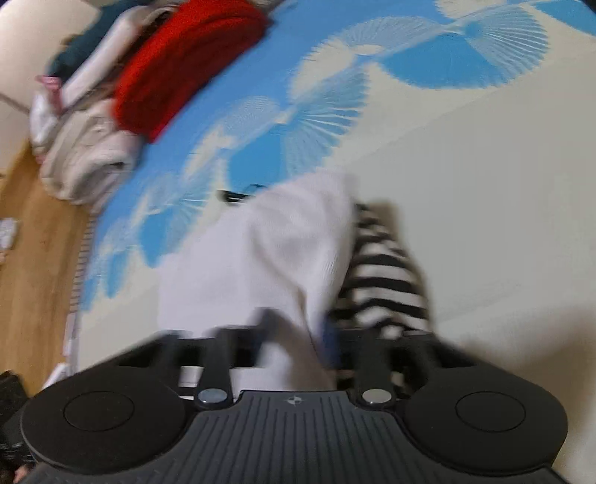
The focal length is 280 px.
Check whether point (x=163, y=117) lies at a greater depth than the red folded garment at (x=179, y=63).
yes
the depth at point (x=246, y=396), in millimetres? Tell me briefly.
Point (x=246, y=396) has a depth from the camera of 61 millimetres.
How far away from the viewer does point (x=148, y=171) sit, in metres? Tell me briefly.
The distance between the lens and point (x=148, y=171) is 0.76 metres.
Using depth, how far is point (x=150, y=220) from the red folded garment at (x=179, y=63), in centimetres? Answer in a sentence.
The direct distance between point (x=150, y=220) and the red folded garment at (x=179, y=63) works out to 46 centimetres.
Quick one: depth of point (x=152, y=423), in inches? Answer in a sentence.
The estimated depth of point (x=152, y=423) from the camera is 2 inches.
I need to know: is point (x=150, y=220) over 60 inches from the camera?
no
